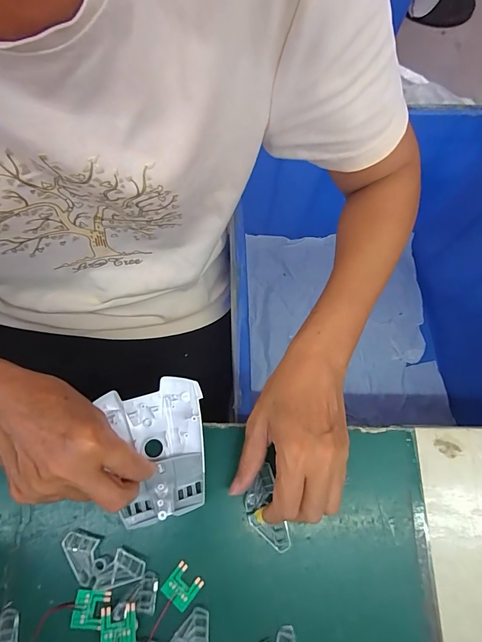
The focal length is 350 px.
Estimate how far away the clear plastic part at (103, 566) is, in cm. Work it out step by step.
Endpoints: (62, 539), (142, 578)
True size ≈ 7.1 cm
Size in pixels = sqrt((142 - 62)^2 + (578 - 539)^2) = 89 px
Distance from the camera = focal length * true size / size in pixels = 350 * 7.1 / 89 = 27.9 cm
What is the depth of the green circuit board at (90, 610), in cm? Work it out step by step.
Endpoints: (93, 589), (88, 630)
True size ≈ 3.1 cm
Size in pixels = sqrt((93 - 88)^2 + (630 - 589)^2) = 41 px
Distance from the camera = focal length * true size / size in pixels = 350 * 3.1 / 41 = 26.5 cm
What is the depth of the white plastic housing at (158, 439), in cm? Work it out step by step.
Endpoints: (163, 377), (162, 520)
True size ≈ 12.4 cm
Size in pixels = sqrt((163 - 162)^2 + (520 - 377)^2) = 143 px
Distance from the camera = focal length * true size / size in pixels = 350 * 12.4 / 143 = 30.3 cm
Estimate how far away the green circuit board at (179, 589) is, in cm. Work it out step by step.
Endpoints: (200, 576), (176, 608)
True size ≈ 3.1 cm
Size in pixels = sqrt((200 - 176)^2 + (608 - 576)^2) = 40 px
Distance from the camera = focal length * true size / size in pixels = 350 * 3.1 / 40 = 27.1 cm
